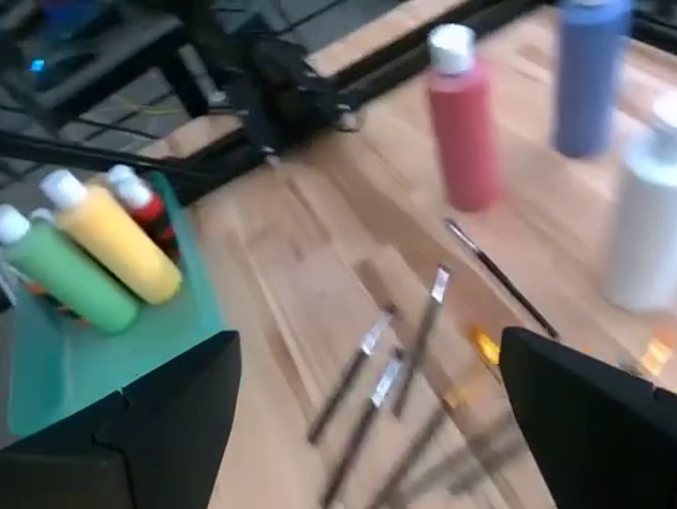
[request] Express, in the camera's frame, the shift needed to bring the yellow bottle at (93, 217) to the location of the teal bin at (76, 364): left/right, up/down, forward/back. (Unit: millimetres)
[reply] 59 left, 146 down, 81 forward
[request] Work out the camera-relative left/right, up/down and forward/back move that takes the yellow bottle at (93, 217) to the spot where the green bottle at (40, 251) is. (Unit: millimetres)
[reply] 45 left, 30 down, 3 back
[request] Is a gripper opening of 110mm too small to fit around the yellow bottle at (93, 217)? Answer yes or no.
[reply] No.
